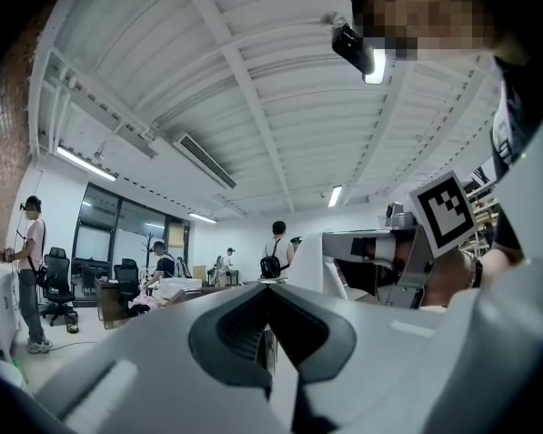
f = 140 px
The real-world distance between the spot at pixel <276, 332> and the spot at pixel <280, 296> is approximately four centimetres.
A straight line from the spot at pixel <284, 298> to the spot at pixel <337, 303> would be three centimetres long.
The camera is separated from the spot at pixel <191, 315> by five centimetres.
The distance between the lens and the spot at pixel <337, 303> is seven centimetres.
